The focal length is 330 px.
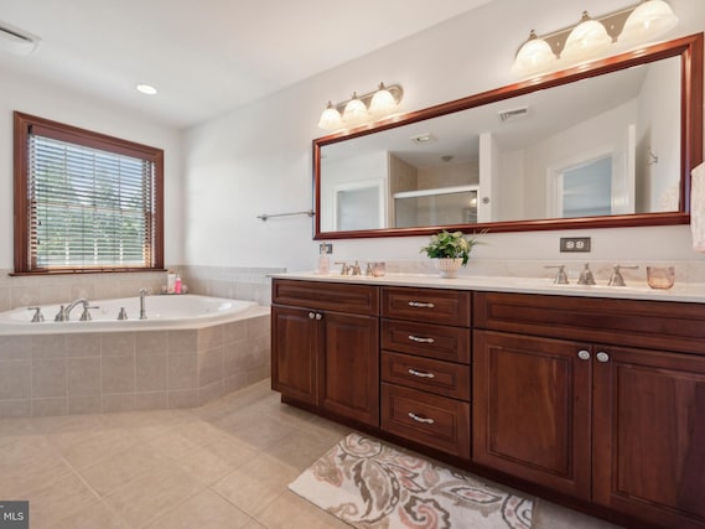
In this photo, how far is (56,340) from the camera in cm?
198

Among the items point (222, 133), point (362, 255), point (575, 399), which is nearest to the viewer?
point (575, 399)

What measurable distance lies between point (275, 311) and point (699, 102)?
2286 mm

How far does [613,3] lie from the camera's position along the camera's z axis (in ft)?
5.29

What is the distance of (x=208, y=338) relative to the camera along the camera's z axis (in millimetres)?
2237

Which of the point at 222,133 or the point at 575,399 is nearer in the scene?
the point at 575,399

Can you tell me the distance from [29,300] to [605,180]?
161 inches

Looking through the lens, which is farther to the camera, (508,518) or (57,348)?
(57,348)

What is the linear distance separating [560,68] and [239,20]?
1845 mm

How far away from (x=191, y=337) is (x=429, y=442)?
5.24 feet

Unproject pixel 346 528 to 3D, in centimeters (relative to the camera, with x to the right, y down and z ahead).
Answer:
(-3, 99, 124)

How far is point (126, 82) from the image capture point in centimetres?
265

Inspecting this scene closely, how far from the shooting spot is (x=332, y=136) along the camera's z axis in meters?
2.49

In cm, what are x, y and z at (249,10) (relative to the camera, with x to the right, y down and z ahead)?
(-61, -150, 192)

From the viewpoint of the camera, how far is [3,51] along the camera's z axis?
2.22m

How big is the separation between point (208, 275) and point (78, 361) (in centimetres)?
149

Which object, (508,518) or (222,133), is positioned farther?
(222,133)

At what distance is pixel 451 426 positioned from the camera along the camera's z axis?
59.0 inches

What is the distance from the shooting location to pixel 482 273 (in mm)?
1940

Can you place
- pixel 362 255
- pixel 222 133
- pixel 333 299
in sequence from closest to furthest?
pixel 333 299 < pixel 362 255 < pixel 222 133

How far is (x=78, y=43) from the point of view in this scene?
7.09 ft

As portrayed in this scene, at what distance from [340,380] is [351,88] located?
6.67ft

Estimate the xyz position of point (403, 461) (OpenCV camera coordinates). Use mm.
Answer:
(246, 971, 1632)
